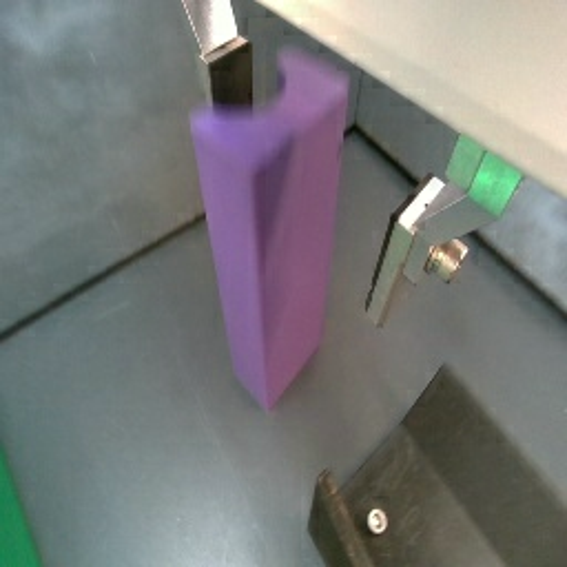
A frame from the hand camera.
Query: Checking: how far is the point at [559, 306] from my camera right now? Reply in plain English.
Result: I'd say 26.3 cm.
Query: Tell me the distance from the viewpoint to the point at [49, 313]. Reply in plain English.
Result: Depth: 27.6 cm.
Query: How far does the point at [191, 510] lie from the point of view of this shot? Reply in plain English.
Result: 20.7 cm, roughly.
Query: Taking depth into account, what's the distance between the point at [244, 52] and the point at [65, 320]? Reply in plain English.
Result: Just about 22.8 cm.
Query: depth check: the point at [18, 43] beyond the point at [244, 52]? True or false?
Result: True.
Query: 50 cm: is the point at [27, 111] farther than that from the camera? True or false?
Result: False.
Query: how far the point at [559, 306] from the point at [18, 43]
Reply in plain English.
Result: Around 43.1 cm.
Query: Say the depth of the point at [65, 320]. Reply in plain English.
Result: 27.3 cm, roughly.
